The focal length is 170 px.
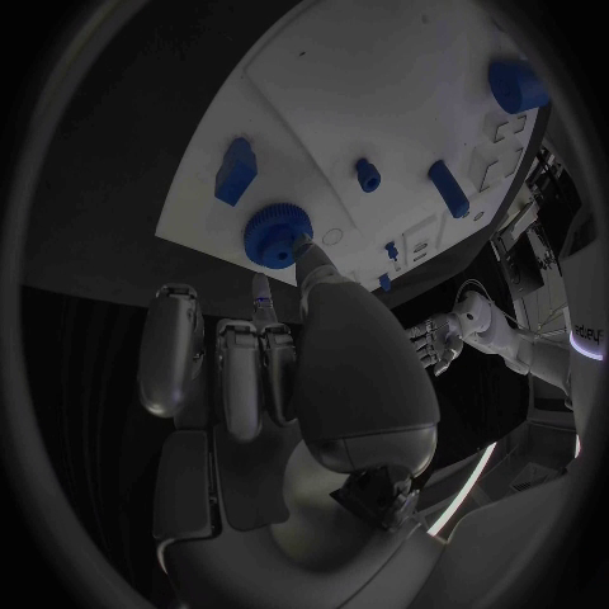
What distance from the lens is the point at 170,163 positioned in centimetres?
7.3

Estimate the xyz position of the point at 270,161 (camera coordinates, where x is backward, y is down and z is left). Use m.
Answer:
(-0.093, -0.072, 0.018)

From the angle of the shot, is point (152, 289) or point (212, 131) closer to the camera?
point (212, 131)

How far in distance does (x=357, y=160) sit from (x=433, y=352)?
16.21 inches

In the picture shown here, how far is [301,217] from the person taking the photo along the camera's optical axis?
0.13 meters

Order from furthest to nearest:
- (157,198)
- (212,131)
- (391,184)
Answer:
(391,184) → (157,198) → (212,131)

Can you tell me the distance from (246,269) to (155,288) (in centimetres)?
11.7

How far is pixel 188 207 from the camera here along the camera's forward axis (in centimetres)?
9.9

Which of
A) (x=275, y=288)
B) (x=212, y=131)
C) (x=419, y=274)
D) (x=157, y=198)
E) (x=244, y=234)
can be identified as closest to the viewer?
(x=212, y=131)

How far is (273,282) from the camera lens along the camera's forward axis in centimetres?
23.2

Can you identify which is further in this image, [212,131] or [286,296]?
[286,296]

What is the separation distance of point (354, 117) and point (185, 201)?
0.370 feet

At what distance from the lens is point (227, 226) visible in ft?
0.42

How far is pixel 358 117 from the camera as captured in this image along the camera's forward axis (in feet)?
0.22

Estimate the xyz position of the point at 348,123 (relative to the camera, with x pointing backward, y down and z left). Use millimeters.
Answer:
(-69, -76, -26)

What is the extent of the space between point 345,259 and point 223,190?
182mm

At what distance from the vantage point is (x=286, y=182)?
0.357ft

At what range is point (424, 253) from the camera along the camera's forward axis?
0.825ft

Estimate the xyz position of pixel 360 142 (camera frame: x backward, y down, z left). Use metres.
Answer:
(-0.079, -0.076, -0.036)

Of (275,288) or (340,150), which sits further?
(275,288)

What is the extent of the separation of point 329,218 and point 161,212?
0.465ft

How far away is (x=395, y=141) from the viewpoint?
0.08 m

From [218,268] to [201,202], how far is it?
0.259 ft
